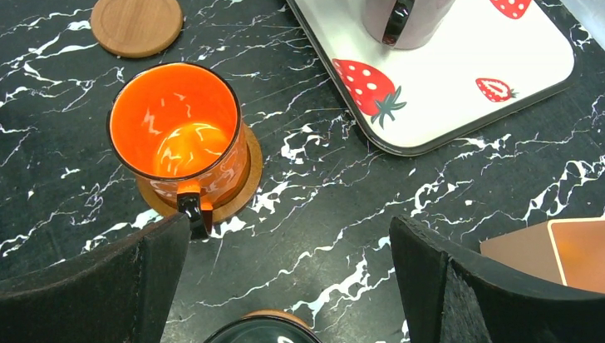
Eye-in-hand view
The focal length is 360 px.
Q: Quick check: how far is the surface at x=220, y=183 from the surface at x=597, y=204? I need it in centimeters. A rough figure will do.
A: Estimated: 36 centimeters.
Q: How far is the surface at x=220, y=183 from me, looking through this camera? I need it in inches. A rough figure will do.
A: The surface at x=220, y=183 sits about 10 inches away.
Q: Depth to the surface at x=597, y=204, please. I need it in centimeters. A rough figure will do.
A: I'd say 34 centimeters.
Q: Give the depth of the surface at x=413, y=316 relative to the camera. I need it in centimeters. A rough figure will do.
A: The camera is 12 centimeters from the surface at x=413, y=316.
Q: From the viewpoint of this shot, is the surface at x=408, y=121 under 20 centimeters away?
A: no
